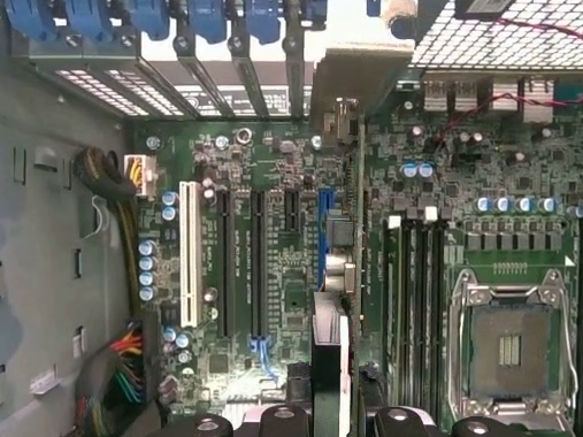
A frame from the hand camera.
Is the CPU socket at [516, 349] nearer to the point the photo was taken from than the slot latches at [82, 15]? True or false?
false
Is the separation between the motherboard at [291, 163] and the camera under 110 millimetres? True or false?
false
Compared to point [225, 27], how much farther from the lens is point [521, 315]?
Around 106 millimetres deeper.
For my depth test, please say which of point [25, 102] and point [399, 413] is the farther object.
Point [25, 102] is the more distant one.
